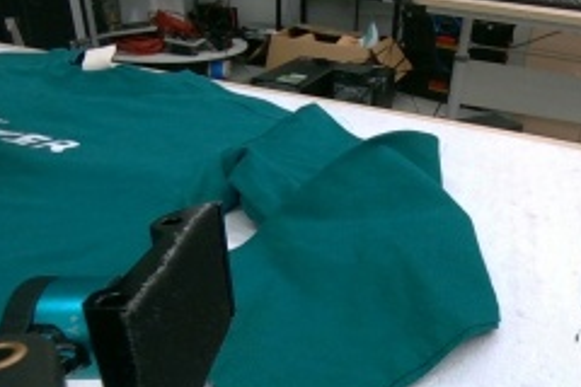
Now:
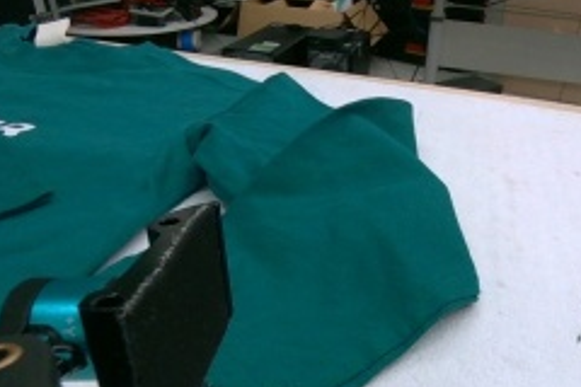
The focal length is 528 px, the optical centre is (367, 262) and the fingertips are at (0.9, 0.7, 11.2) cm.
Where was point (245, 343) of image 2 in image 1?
[273, 356]
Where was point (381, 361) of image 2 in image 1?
[403, 380]
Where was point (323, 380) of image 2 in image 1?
out of view
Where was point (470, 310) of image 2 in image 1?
[491, 337]
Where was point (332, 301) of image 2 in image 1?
[358, 321]
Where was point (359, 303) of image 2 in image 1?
[383, 324]
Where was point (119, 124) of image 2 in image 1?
[158, 145]
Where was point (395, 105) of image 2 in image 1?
[423, 138]
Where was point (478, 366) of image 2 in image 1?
out of view
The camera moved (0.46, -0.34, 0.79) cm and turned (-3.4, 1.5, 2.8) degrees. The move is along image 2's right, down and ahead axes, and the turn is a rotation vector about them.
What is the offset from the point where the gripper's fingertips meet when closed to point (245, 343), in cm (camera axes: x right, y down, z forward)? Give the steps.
Same point in image 1: (273, 356)
Lens distortion: small
Corrected for the turn = (273, 356) rotated by (3.4, -1.5, -2.8) degrees = (264, 329)
Shift in x = 264 - 245 = 19 px
Pixels from centre = 264 - 367 = -103 px
Depth = (focal length · move right - pixels from centre · move ahead) / shift = (528 · 0.46 - (-103) · 0.79) / 19 = (242.88 - (-81.37)) / 19 = 324.25 / 19 = 17.1 cm
Right of the camera = (x - centre x) · depth / focal length = (245 - 367) · 17.1 / 528 = -4.0 cm
Down from the camera = (y - centre y) · depth / focal length = (343 - 262) · 17.1 / 528 = 2.6 cm
Offset = (right, down, depth) - fingertips = (-4.0, 2.6, 17.1) - (0.9, 0.7, 11.2) = (-4.9, 1.9, 5.9) cm
Would closing now pinch that exact spot? no
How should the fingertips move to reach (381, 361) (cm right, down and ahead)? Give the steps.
Same point in image 1: (403, 380)
Lens distortion: small
Corrected for the turn = (403, 380) rotated by (3.4, -1.5, -2.8) degrees = (394, 346)
Shift in y = 346 - 361 = -15 px
Pixels from centre = 346 - 262 = 84 px
Depth = (focal length · move down - pixels from centre · move ahead) / shift = (528 · (-0.34) - 84 · 0.79) / (-15) = (-179.52 - 66.36) / (-15) = -245.88 / (-15) = 16.4 cm
Right of the camera = (x - centre x) · depth / focal length = (381 - 367) · 16.4 / 528 = 0.4 cm
Down from the camera = (y - centre y) · depth / focal length = (361 - 262) · 16.4 / 528 = 3.1 cm
Offset = (right, down, depth) - fingertips = (0.4, 3.1, 16.4) - (0.9, 0.7, 11.2) = (-0.5, 2.4, 5.2) cm
Would closing now pinch that exact spot? no
